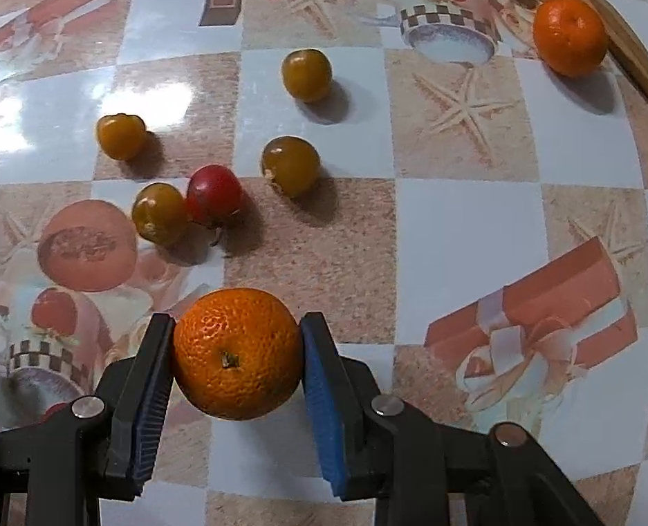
3D dist the point at (45,414) to the point at (78,41) - 19.6cm
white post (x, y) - no white post visible
the point at (280,381) z distance from camera - 10.5cm
pixel of the mandarin - (238,353)
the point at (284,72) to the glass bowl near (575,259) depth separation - glass bowl not found
